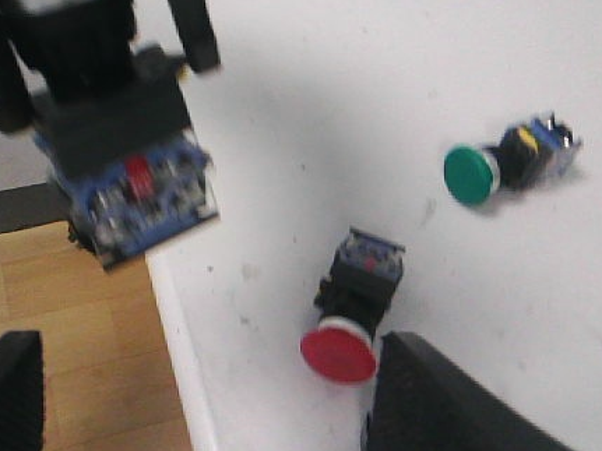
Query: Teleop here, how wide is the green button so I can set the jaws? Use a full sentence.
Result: The green button is approximately 1.3 inches in width.
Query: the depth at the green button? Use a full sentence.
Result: Seen from the camera, the green button lies at a depth of 16.5 inches.
